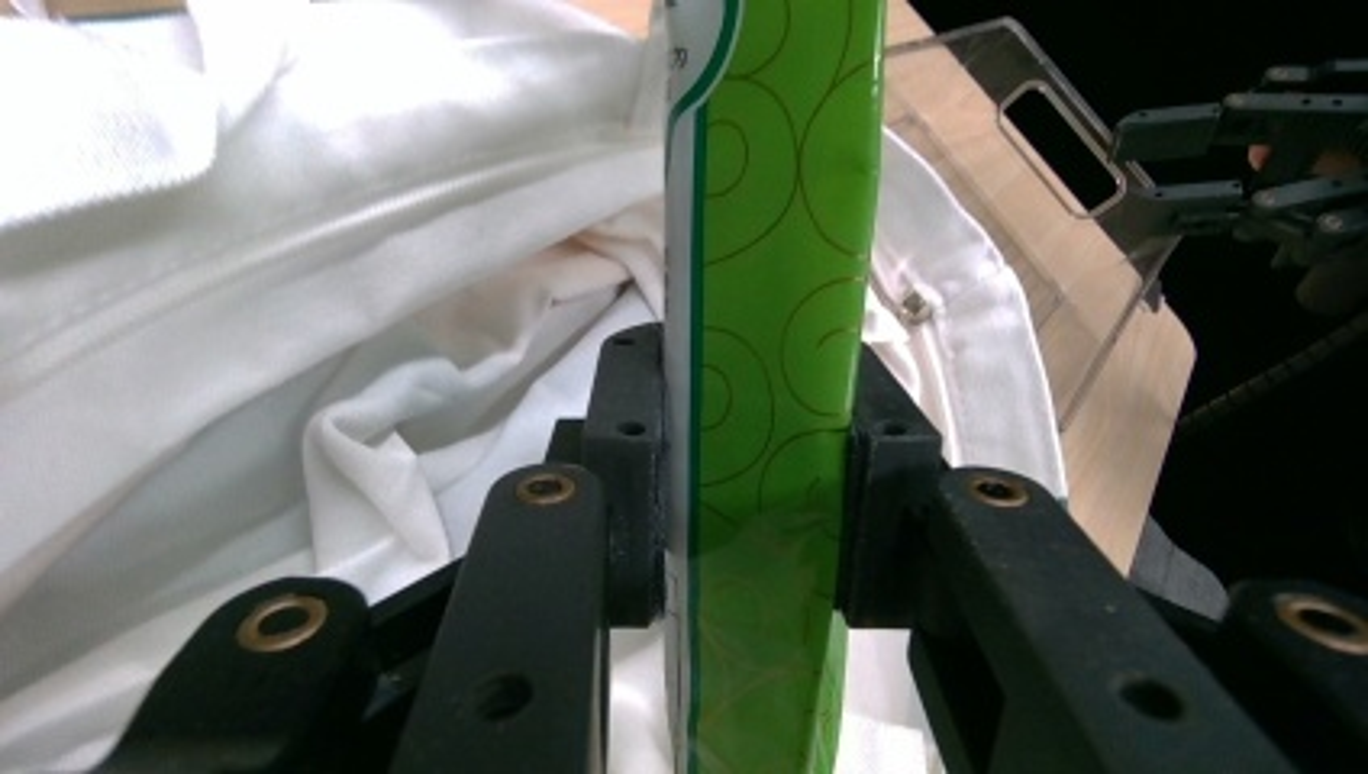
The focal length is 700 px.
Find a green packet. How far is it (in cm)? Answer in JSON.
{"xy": [775, 59], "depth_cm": 7.3}
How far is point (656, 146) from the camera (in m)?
0.20
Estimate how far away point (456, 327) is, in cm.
20.9
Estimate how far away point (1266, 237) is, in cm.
28.1
